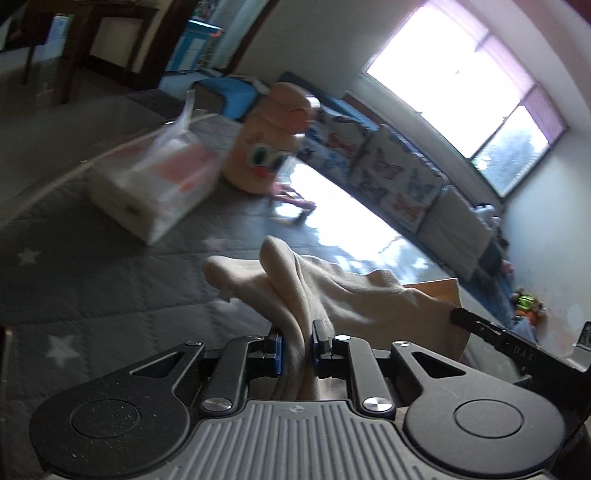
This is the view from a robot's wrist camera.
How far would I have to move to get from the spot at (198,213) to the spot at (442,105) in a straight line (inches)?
108.5in
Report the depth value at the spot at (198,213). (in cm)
29.2cm
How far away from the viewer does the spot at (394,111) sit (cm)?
211.1cm
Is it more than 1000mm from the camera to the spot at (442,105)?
Yes
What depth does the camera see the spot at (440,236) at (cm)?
177.1cm
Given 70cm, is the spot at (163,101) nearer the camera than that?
No
